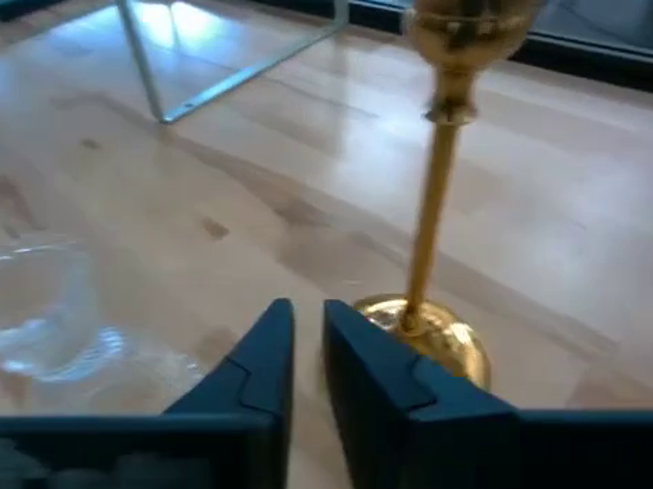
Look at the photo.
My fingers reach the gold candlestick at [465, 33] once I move 1.1 in right, 2.5 in up and 0.2 in forward.
